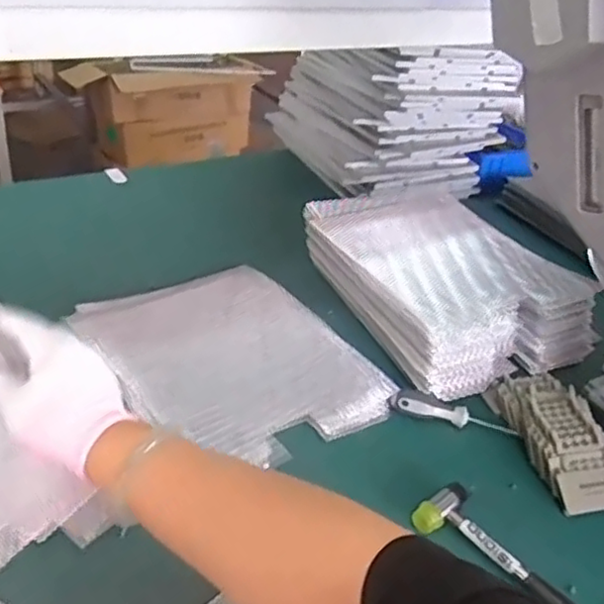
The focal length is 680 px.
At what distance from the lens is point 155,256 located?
1102 millimetres

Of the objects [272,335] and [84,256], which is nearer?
[272,335]

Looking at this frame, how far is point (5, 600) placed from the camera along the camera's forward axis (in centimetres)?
56.0

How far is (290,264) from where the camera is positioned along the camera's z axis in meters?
1.041

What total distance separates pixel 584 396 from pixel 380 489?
0.276 metres

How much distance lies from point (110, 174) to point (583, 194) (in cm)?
100.2

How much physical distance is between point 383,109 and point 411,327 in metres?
0.487

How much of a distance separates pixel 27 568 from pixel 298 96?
1003 mm

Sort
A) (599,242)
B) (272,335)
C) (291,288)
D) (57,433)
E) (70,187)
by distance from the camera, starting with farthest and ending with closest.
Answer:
(70,187) > (291,288) > (272,335) > (57,433) > (599,242)

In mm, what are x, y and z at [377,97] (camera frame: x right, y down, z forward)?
(128, -346, 1121)

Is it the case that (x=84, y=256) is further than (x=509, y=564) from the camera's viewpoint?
Yes

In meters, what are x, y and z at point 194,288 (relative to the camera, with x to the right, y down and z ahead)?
(-0.146, -0.019, 0.931)

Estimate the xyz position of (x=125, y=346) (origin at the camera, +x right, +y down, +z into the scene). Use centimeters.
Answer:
(-20.5, 5.1, 80.0)

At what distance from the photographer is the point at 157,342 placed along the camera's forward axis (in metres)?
0.827

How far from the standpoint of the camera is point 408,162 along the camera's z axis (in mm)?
1153

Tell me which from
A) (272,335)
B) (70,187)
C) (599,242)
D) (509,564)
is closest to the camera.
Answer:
(599,242)

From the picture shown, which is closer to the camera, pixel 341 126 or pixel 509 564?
pixel 509 564

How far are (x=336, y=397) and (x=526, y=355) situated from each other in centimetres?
26.6

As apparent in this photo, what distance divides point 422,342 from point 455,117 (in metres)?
0.577

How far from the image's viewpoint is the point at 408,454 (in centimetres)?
72.4

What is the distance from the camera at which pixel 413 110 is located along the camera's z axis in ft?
3.718

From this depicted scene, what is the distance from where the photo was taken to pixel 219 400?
75.6 centimetres

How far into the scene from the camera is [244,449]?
0.696m
